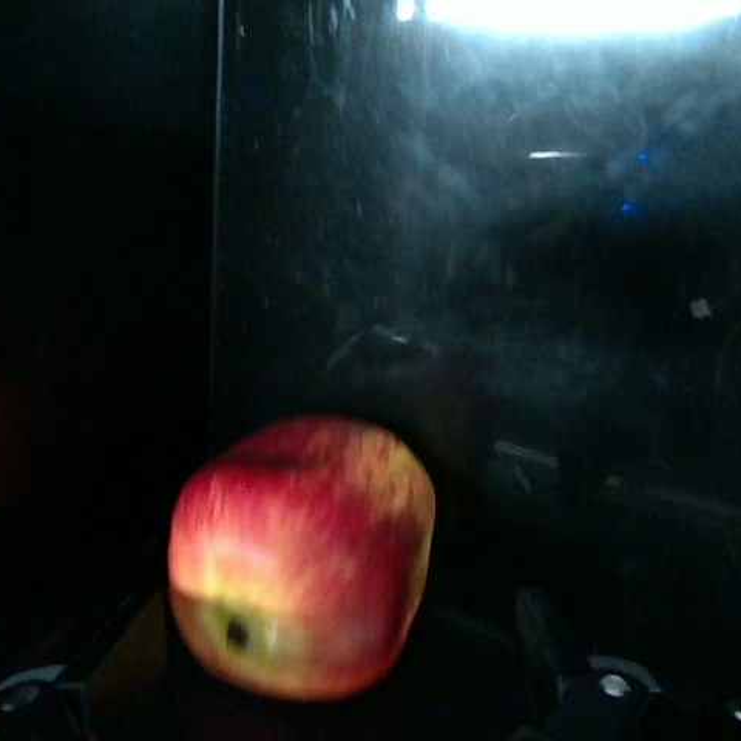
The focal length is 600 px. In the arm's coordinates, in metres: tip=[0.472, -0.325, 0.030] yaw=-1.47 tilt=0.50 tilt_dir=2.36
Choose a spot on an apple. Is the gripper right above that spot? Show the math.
Apple: pixel (300, 547)
Where the gripper would land: (343, 603)
Offset right in the image ≈ -0.001 m
Offset up in the image ≈ 0.032 m
Image right, in the arm's axes = (cos(yaw), sin(yaw)) = (cos(-1.47), sin(-1.47)) = (0.101, -0.995)
Image up, in the arm's axes = (-sin(yaw), cos(yaw)) = (0.995, 0.101)
Move = offset right · image right + offset up · image up = -0.001 · (0.101, -0.995) + 0.032 · (0.995, 0.101) = (0.032, 0.004) m
Target = tip + move = (0.472, -0.325) + (0.032, 0.004) = (0.504, -0.321) m
Distance to move = √(0.032² + 0.004²) = 0.032 m
Lined up (within 0.02 m)? 0.032 ≥ 0.02, so no
